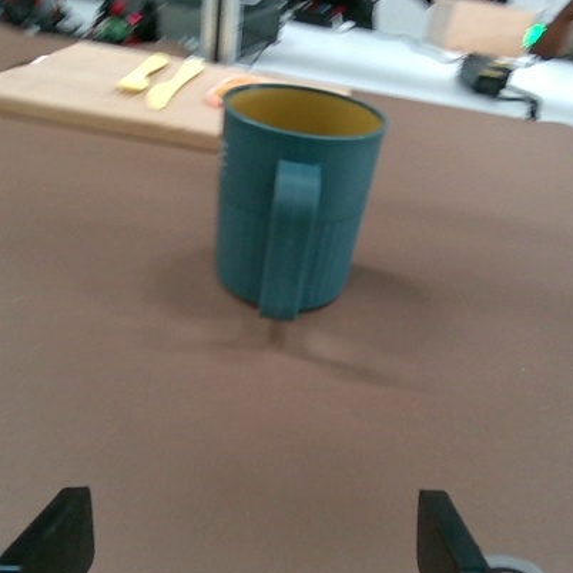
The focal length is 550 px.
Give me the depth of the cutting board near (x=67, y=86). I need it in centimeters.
50.9 cm
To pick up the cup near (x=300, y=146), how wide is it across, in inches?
2.8 in
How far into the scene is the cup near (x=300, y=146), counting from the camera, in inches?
9.3 in
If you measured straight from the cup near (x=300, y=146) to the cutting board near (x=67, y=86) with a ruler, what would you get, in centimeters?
37.3 cm
